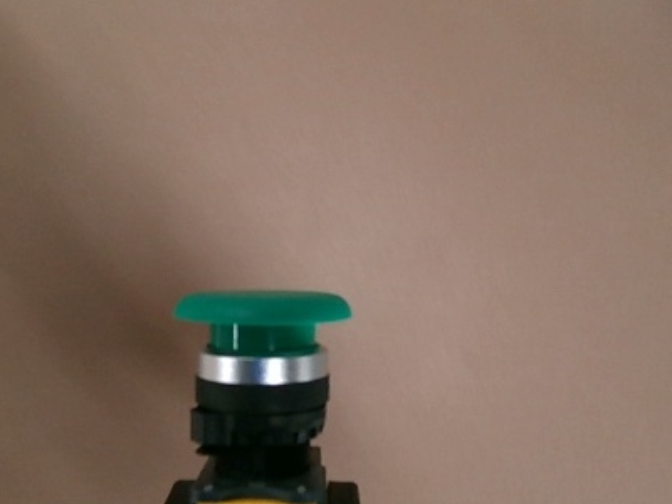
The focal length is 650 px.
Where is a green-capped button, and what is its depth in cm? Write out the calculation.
Location: (271, 321)
Endpoints: (262, 291), (262, 355)
Span in the image = 355 - 291 = 64 px
True span: about 1.3 cm
Depth = focal length * true span / span in the image = 650 * 1.3 / 64 = 13.2 cm
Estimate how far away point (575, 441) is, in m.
0.355
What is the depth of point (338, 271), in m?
0.339
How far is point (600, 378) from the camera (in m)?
0.354
